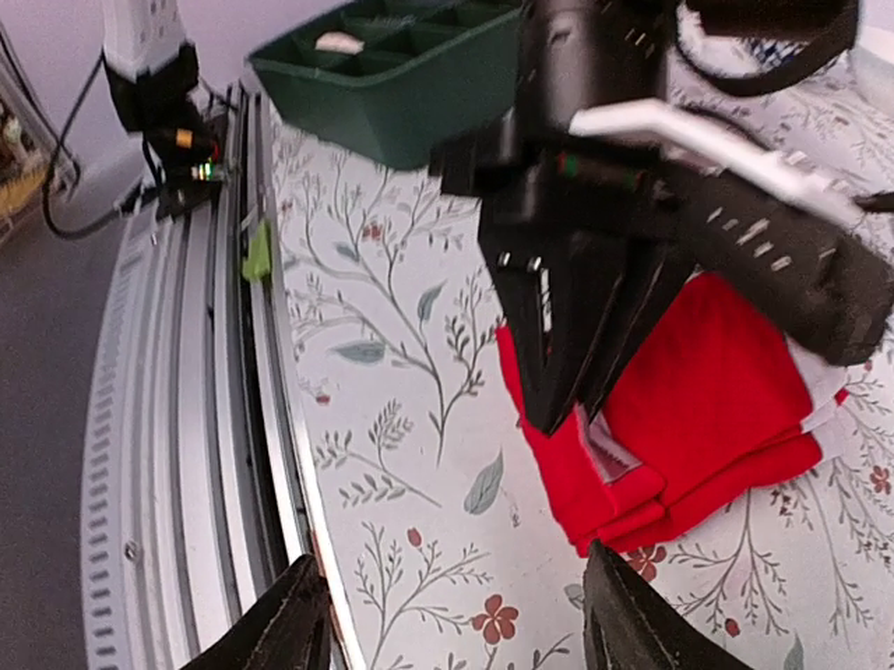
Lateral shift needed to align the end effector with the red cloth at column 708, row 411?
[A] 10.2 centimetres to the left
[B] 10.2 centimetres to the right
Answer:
B
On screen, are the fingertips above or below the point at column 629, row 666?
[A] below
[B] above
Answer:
B
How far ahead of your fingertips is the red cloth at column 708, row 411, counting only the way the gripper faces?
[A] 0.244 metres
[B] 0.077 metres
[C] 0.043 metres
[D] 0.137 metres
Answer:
B
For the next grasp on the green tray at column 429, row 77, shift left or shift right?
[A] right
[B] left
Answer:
B
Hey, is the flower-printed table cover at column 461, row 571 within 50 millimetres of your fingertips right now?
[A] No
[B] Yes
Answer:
A
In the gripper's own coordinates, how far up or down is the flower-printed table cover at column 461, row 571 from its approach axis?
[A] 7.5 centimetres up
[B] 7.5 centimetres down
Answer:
B
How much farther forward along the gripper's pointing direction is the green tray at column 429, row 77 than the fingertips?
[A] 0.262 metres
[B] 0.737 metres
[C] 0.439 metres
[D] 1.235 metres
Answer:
A
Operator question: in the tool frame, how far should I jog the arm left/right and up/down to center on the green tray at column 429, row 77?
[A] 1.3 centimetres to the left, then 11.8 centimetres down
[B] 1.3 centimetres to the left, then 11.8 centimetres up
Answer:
B
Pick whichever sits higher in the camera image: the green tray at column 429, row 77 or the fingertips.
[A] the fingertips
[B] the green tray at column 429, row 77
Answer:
B
